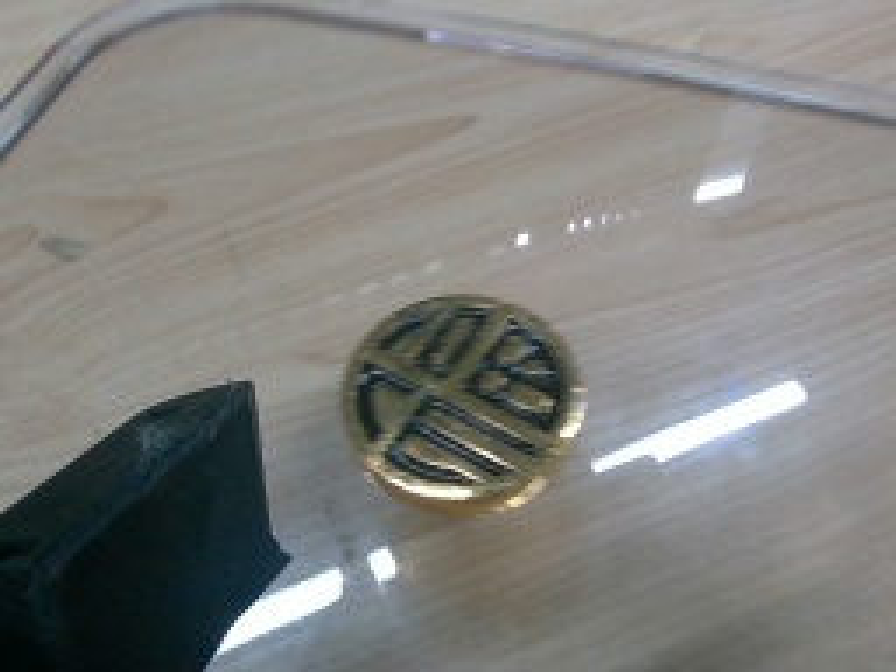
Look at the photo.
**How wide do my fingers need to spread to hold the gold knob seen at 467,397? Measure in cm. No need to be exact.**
About 3 cm, judging by the image.

